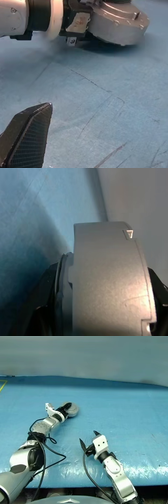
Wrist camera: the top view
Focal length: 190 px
So how far away from us is the grey metal housing at (x=118, y=16) in this picture? 23.8 cm
Could you estimate how far the spot at (x=165, y=91) is from the camera? 20.4 cm
Which lies at the greater depth: the spot at (x=63, y=86) or the spot at (x=39, y=51)? the spot at (x=39, y=51)
the camera and the spot at (x=17, y=103) less than 27 cm apart? (Y/N) Y
Quick one: depth of the spot at (x=29, y=48)? 29.0 cm
Along the viewing direction, how far away is the spot at (x=165, y=63)? 24.5 cm
Guess how far the spot at (x=116, y=117) is from the lens. 17.9 cm
Please compute the straight-line distance between the grey metal housing at (x=118, y=16) and the spot at (x=17, y=103). 15.6 cm
